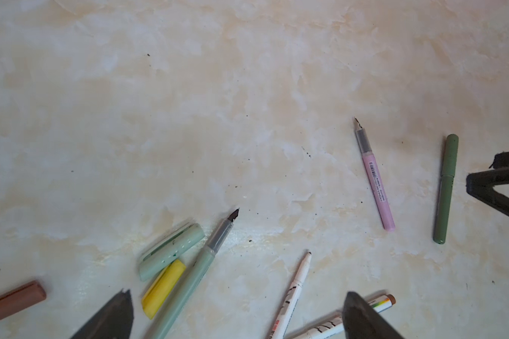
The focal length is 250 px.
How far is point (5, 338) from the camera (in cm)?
17.1
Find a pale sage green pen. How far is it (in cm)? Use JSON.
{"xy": [170, 311], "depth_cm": 19.5}
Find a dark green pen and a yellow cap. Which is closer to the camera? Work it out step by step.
Dark green pen: pixel (451, 145), depth: about 33.1 cm
Yellow cap: pixel (170, 274), depth: about 20.1 cm
Compare the depths: 20.1 < 33.1
Answer: yellow cap
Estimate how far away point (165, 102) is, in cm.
24.4
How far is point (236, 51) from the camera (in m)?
0.282
